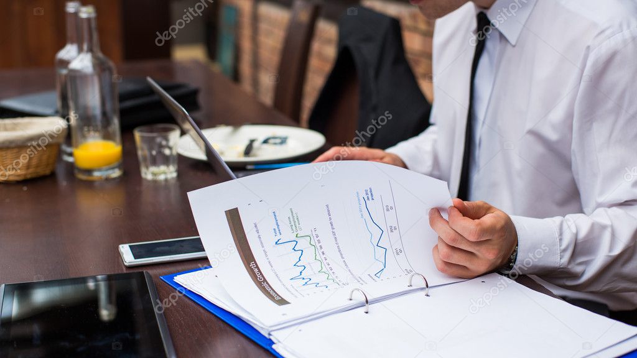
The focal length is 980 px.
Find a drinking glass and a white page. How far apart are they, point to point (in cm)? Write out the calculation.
Drinking glass: at (157, 150), depth ~ 145.1 cm
White page: at (318, 235), depth ~ 109.9 cm
Offset in the image plane ~ 26.0 cm
Depth offset = 145.1 - 109.9 = 35.2 cm
Total distance = sqrt(offset in the image plane**2 + depth offset**2) = sqrt(26.0**2 + 35.2**2) = 43.8 cm
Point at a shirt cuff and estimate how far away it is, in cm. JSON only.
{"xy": [536, 246], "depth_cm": 116.3}
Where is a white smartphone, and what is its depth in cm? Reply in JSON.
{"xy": [162, 251], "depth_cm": 117.6}
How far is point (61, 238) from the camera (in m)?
1.22
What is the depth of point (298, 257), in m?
1.09
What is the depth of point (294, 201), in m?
1.10
